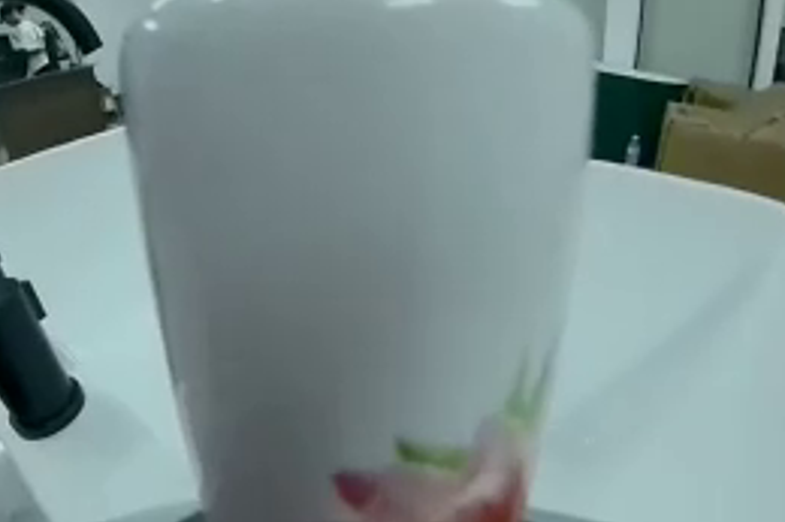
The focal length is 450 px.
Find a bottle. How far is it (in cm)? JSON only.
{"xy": [357, 113], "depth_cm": 5.4}
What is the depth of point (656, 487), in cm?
53.3
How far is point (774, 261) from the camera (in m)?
0.500
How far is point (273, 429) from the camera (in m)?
0.065
